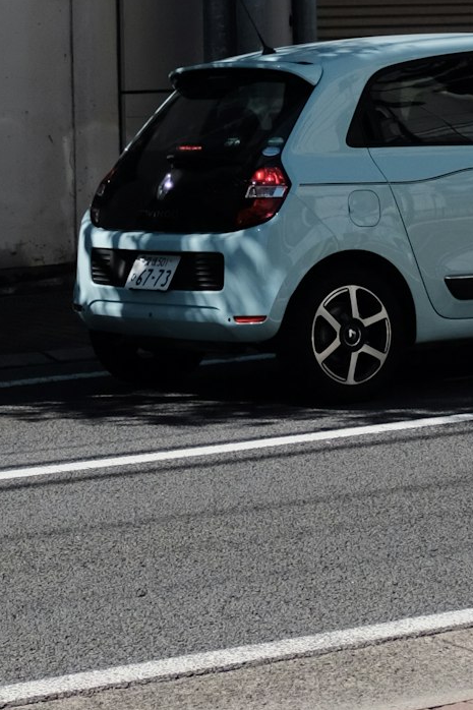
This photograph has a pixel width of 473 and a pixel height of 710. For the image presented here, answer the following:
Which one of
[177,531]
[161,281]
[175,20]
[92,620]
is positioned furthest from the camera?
[175,20]

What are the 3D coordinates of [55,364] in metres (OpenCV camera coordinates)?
(-1.01, 0.05, 13.21)

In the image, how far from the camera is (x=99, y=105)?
56.4 feet

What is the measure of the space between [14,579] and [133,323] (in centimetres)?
372

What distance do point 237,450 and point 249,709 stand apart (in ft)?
12.8

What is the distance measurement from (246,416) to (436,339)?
1056mm

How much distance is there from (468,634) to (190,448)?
11.0 feet

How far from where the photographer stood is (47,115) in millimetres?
17011

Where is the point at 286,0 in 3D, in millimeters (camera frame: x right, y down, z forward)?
(346, -2449, 16267)

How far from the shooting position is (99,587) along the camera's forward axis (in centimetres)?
740

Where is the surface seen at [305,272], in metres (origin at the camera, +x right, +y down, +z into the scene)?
(0.31, -0.38, 10.73)

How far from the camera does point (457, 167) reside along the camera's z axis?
1118cm

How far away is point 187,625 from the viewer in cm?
689

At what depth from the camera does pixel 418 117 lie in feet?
36.7

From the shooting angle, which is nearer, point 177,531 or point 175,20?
point 177,531

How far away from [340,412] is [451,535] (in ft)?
9.02

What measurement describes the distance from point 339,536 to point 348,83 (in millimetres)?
3423

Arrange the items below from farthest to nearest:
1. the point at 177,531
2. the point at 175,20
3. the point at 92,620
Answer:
the point at 175,20
the point at 177,531
the point at 92,620

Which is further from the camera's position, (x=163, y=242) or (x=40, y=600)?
(x=163, y=242)

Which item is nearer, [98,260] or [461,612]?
[461,612]

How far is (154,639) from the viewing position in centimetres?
673

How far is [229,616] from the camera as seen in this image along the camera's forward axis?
275 inches

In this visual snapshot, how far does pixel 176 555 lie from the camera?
25.7 ft
